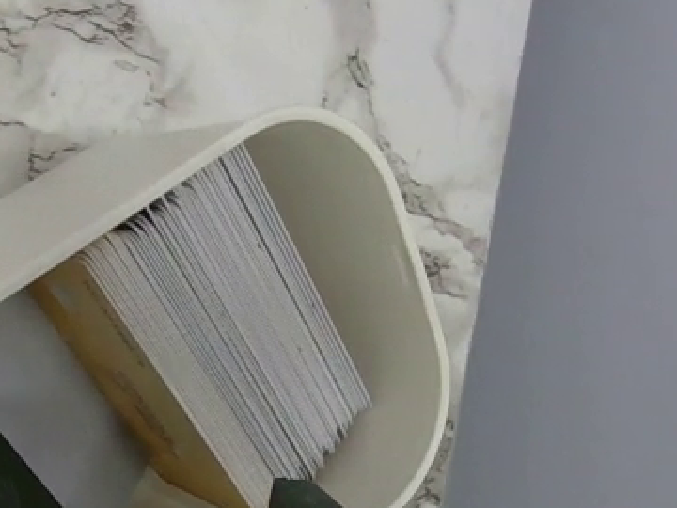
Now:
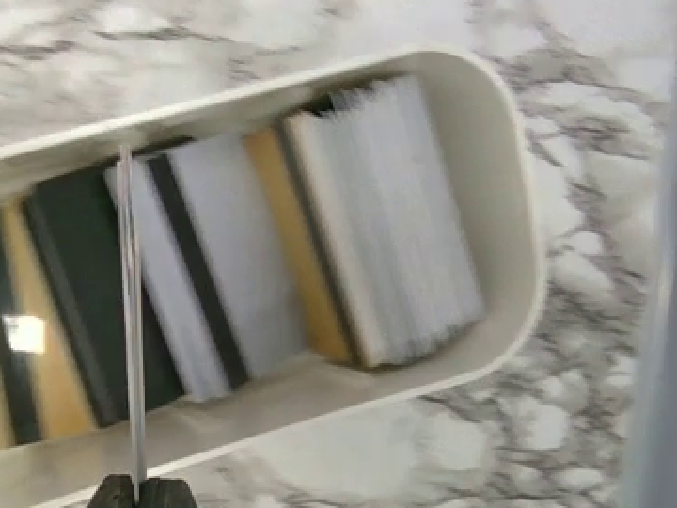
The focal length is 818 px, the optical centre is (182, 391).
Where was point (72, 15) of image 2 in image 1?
out of view
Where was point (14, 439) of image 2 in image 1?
out of view
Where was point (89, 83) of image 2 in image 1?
out of view
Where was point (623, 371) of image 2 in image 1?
out of view
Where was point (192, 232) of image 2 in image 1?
out of view
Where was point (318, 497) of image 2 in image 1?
out of view
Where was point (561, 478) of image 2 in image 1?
out of view
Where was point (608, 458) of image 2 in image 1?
out of view
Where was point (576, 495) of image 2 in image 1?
out of view
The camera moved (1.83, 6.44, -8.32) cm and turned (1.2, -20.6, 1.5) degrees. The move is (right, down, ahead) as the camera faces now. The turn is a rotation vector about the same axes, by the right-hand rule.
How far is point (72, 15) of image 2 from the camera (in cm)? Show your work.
Same point in image 1: out of view, so can't triangulate
Estimated depth ~ 28.7 cm
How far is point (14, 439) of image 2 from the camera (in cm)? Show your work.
Same point in image 1: out of view, so can't triangulate
Estimated depth ~ 29.6 cm
